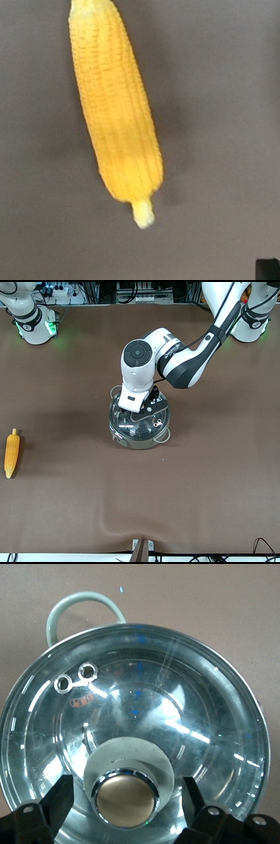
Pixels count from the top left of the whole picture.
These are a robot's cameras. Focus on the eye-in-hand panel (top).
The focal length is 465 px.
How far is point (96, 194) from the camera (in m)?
0.407
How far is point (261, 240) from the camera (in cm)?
41.5
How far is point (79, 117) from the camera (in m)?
0.386
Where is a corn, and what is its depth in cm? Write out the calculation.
Location: (113, 97)
Edges: (81, 105), (143, 87)
Apparent size = √((143 - 81)² + (105 - 87)²) = 65 px
Physical size ≈ 4.8 cm
Depth = focal length × physical size / apparent size = 465 × 4.8 / 65 = 34.3 cm
